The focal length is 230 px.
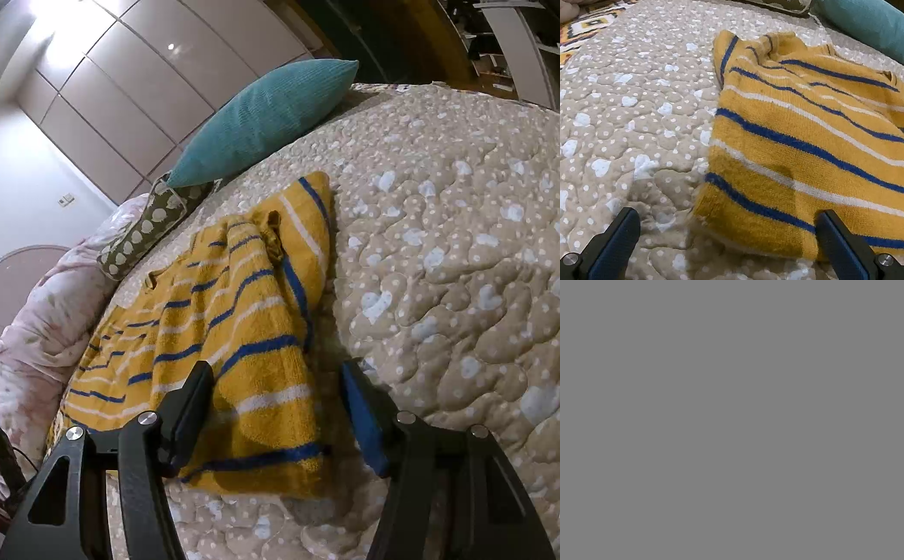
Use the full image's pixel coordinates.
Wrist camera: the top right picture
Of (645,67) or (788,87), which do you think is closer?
(788,87)

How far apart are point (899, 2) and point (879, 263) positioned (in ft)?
11.243

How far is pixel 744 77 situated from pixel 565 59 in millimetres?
207

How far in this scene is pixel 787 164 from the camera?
0.381ft

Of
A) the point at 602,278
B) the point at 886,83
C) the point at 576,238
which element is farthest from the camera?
the point at 886,83

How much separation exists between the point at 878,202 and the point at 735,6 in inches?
18.95

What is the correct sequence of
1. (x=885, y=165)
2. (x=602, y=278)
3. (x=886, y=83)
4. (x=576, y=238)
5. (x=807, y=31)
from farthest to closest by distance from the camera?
(x=807, y=31) → (x=886, y=83) → (x=885, y=165) → (x=576, y=238) → (x=602, y=278)

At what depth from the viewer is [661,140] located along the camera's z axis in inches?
5.65

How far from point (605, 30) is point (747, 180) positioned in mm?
294

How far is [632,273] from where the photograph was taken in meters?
0.083

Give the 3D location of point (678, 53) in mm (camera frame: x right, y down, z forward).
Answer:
(-58, -96, 235)

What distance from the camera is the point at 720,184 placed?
0.102 metres

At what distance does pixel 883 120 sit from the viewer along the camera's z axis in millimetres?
168

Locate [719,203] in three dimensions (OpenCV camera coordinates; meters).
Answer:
(-0.006, 0.028, 0.098)

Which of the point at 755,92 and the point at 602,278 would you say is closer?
the point at 602,278

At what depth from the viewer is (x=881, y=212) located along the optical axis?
0.367 ft

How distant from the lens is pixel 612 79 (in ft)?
0.584

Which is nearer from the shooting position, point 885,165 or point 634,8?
point 885,165

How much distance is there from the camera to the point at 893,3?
6.851 feet

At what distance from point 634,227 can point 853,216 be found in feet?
0.374

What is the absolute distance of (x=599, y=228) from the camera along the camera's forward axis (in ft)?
0.308

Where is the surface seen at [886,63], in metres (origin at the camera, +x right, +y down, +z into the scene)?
(0.356, -0.179, 0.418)

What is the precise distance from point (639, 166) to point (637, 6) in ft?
1.240
